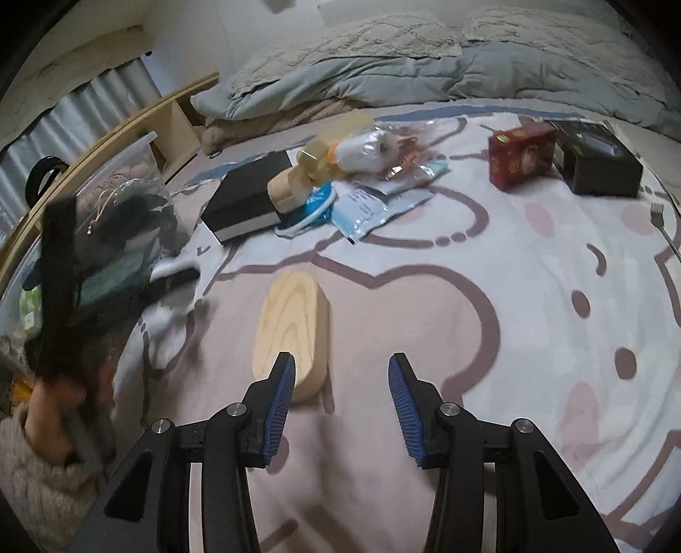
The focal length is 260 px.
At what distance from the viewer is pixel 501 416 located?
0.104m

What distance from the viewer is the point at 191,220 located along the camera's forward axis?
42.1 cm

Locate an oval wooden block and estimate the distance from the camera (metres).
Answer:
(293, 329), 0.161 metres

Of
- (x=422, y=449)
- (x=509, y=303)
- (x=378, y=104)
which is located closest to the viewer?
(x=422, y=449)

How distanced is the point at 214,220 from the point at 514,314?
0.302 metres

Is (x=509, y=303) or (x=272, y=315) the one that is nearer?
(x=509, y=303)

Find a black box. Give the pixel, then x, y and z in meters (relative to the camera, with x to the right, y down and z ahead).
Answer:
(247, 204), at (-0.102, -0.094, 0.256)

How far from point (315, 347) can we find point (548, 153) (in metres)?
0.290

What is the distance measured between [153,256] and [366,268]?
341 millimetres

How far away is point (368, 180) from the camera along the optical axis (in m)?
0.249

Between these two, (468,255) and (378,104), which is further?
(378,104)

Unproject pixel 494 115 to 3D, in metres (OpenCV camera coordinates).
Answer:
(0.212, -0.248, 0.260)

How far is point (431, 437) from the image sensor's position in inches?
2.66

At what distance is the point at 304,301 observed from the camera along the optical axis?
173 mm

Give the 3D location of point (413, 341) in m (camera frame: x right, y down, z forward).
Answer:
(0.042, 0.029, 0.150)

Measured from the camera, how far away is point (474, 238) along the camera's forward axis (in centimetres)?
18.1

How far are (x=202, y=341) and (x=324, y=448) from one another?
0.494 ft

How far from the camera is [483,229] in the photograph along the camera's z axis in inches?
7.22

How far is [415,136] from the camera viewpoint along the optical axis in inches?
9.35
